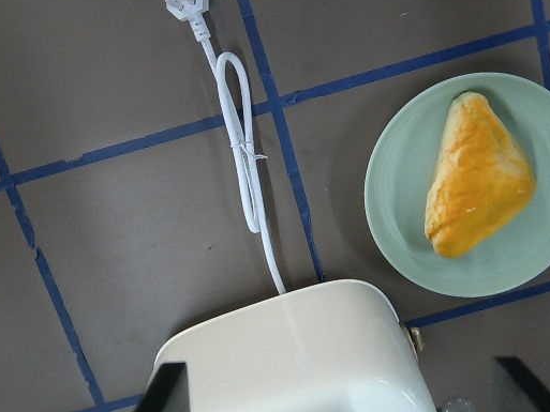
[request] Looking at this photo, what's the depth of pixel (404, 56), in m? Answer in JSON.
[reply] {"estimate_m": 0.417}
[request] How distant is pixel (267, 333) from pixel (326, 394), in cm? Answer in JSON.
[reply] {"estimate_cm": 9.7}
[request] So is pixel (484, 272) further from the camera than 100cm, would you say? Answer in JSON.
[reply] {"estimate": false}
